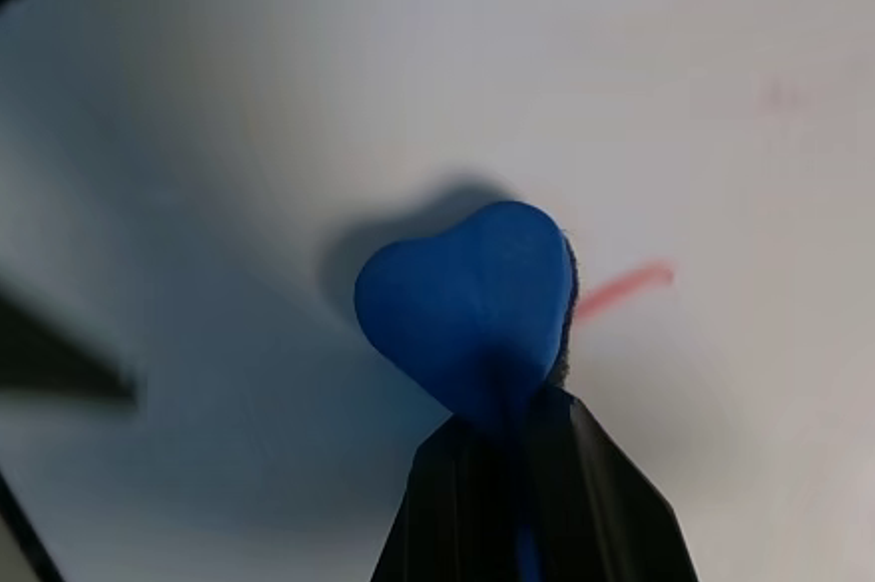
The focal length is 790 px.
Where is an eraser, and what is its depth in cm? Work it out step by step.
Position in the image: (469, 301)
Endpoints: (415, 379), (552, 221)
Apparent size = sqrt((552 - 415)**2 + (379 - 221)**2) = 209 px
Physical size ~ 3.5 cm
Distance = focal length * physical size / apparent size = 790 * 3.5 / 209 = 13.2 cm
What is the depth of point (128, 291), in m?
0.16
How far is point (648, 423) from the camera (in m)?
0.15
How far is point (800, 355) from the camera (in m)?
0.15
